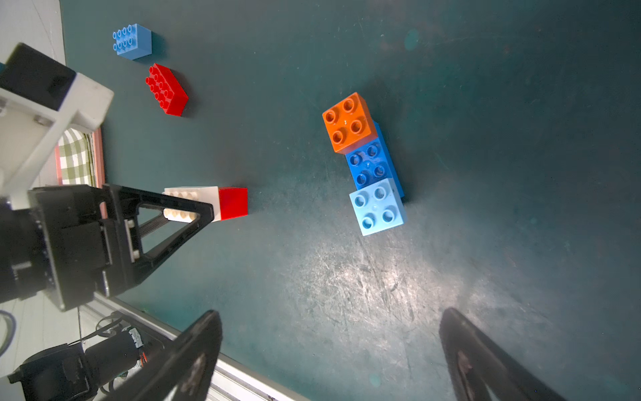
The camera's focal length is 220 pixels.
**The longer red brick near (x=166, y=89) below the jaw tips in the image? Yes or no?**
no

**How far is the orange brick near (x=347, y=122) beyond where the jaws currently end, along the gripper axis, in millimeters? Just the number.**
115

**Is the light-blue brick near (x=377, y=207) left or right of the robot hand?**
right

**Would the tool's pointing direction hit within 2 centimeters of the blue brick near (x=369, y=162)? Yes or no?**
no

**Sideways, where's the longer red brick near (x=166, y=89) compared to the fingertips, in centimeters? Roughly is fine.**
22 to the left

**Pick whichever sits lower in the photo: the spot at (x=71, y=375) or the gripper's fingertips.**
the spot at (x=71, y=375)

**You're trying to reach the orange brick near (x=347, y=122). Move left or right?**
right

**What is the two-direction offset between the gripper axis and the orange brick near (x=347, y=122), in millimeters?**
18 to the right and 60 up

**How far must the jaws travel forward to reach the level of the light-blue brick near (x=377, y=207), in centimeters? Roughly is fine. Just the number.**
8

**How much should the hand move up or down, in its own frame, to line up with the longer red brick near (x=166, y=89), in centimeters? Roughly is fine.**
7 up

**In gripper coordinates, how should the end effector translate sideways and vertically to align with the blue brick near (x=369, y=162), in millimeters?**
37 to the right and 30 up

